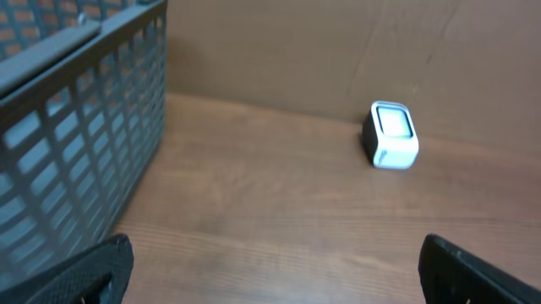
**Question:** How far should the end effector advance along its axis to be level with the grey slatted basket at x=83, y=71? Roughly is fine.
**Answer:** 14 centimetres

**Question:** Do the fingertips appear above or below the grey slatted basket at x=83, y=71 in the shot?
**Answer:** Below

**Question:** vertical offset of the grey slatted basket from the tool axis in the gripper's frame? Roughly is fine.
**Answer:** Up 4 centimetres

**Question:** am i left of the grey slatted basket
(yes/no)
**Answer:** No

